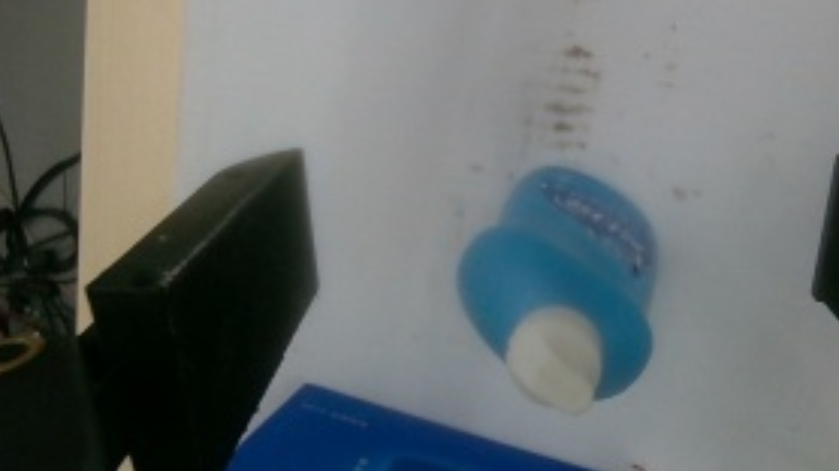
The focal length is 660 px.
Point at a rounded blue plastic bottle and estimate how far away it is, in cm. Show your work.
Location: (556, 276)
Endpoints: (501, 219), (644, 362)
Apparent span = sqrt((644 - 501)^2 + (362 - 219)^2) = 202 px
True span: about 8.1 cm
Distance from the camera = focal length * true span / apparent span = 660 * 8.1 / 202 = 26.5 cm
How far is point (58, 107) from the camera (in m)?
1.205
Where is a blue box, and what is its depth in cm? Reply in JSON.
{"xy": [348, 463], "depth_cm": 39.5}
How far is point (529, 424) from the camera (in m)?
0.437
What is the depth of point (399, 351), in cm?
44.8
